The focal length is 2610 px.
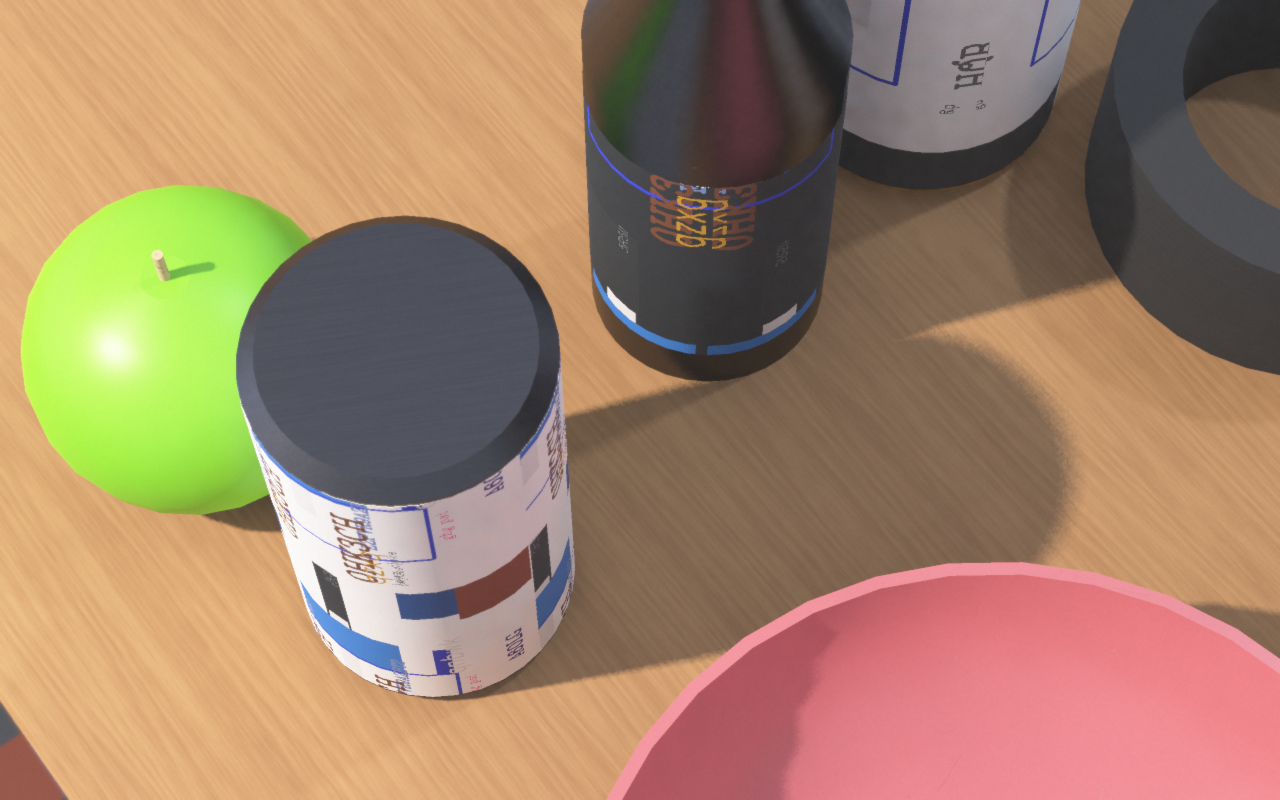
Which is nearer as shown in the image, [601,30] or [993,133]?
[601,30]

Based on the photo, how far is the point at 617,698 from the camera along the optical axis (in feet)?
2.041

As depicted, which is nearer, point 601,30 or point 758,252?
point 601,30

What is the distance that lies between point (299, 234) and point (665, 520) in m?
0.114

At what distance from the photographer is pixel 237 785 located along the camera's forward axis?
613mm

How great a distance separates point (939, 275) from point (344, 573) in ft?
0.639

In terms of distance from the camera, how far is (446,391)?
0.522 m

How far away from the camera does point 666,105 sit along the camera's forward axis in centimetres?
55.5

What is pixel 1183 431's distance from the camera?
652 millimetres

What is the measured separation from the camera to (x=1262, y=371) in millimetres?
660

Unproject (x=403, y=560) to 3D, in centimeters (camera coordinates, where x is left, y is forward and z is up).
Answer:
(4.9, 54.1, -3.3)

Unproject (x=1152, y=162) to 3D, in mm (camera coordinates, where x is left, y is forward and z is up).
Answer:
(-124, 631, 58)

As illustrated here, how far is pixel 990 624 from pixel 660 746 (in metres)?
0.083

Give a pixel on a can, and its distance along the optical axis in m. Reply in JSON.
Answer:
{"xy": [414, 450], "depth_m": 0.516}

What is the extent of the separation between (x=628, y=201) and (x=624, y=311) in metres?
0.056

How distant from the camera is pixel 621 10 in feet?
1.821

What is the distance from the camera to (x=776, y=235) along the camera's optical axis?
0.599 metres
